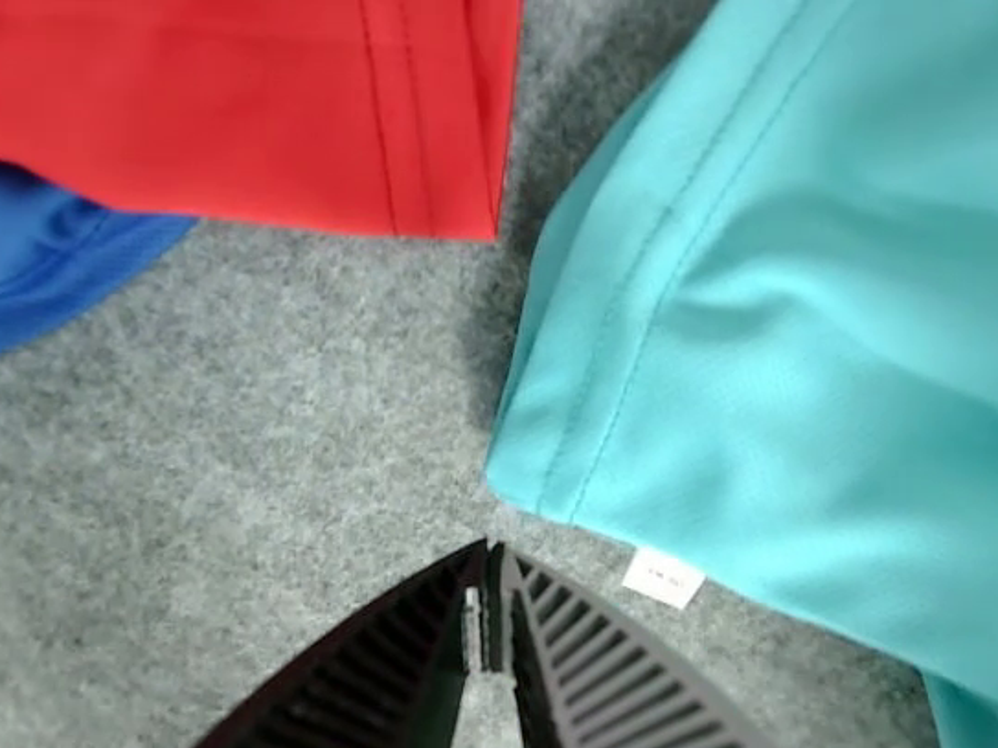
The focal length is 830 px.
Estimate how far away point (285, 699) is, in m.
0.09
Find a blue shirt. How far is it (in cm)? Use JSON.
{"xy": [17, 258], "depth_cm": 15.1}
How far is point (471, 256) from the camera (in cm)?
16.6
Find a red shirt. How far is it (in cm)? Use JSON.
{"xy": [258, 103], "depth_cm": 14.6}
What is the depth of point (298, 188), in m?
0.15
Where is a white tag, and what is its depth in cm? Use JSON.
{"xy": [660, 581], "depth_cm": 18.4}
